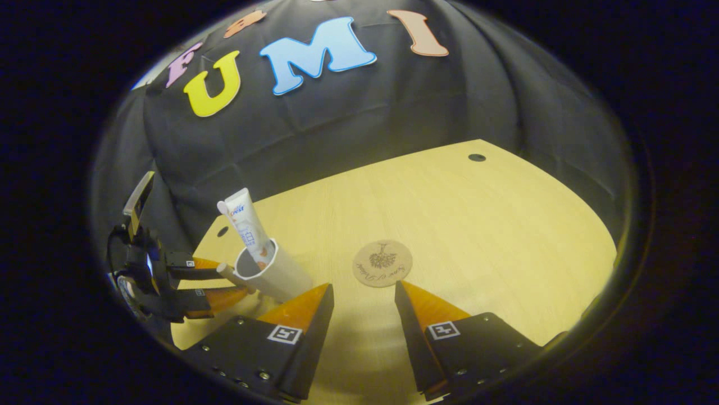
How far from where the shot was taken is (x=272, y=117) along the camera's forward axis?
492 mm

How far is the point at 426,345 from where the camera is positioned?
0.217 feet

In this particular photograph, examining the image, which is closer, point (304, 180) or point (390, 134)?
point (390, 134)

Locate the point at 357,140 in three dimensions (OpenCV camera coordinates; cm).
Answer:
(1.3, -29.1, 55.5)

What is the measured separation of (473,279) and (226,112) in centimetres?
87.4

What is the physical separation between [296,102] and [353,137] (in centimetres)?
23.7

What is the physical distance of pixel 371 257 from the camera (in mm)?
288

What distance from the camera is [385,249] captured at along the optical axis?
0.957 feet

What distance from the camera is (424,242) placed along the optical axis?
27.8 cm

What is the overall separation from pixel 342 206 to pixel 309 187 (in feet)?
0.718

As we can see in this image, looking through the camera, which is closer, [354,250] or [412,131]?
[354,250]

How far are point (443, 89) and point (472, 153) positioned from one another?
10.79 inches

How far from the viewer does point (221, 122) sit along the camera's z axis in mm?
473

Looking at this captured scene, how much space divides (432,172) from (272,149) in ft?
1.734

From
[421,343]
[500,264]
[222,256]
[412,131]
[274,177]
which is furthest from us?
[274,177]

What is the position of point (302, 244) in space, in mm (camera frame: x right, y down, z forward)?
(-102, 56, 356)

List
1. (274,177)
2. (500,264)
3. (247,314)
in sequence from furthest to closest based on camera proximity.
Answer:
(274,177), (247,314), (500,264)

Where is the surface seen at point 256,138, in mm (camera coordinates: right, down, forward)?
(-348, -331, 536)

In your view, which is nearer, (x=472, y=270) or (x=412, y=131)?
(x=472, y=270)

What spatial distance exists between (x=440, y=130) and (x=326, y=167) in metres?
0.428

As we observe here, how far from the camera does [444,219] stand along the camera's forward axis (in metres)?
0.301

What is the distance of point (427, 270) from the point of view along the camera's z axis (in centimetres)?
23.8

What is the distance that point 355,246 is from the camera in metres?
0.317
